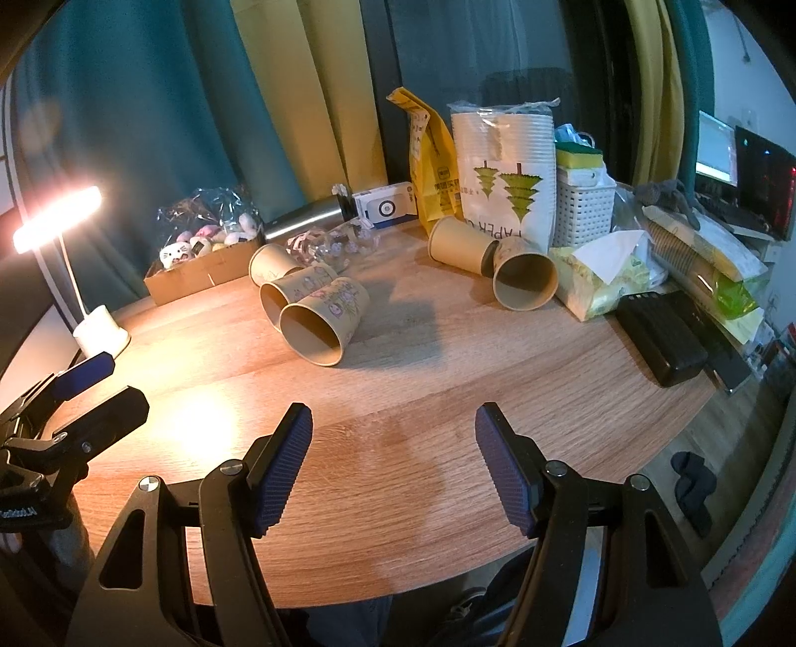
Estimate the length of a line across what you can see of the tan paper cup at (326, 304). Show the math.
True size ≈ 9.6 cm
Opposite edges: (301, 355), (340, 277)
Apparent size = √((340 − 301)² + (355 − 277)²) = 87 px
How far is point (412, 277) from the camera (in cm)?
41.8
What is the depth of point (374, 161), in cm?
52.8
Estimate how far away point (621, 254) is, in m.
0.253
